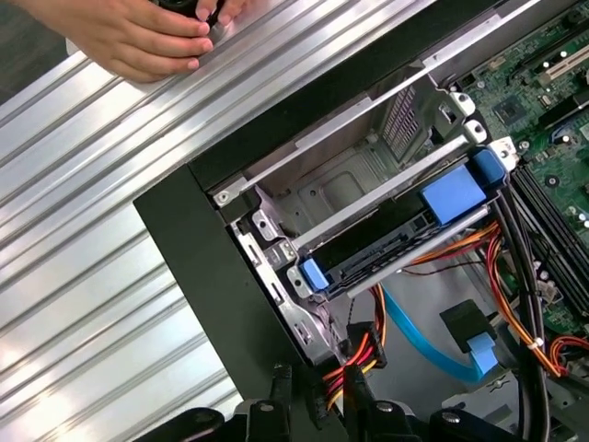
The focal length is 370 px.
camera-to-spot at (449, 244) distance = 10.5 inches
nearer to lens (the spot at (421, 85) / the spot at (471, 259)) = the spot at (421, 85)
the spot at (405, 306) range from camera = 13.2 inches
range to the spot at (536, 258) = 12.1 inches
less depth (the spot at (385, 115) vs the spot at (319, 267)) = the spot at (319, 267)
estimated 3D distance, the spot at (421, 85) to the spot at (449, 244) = 4.7 inches
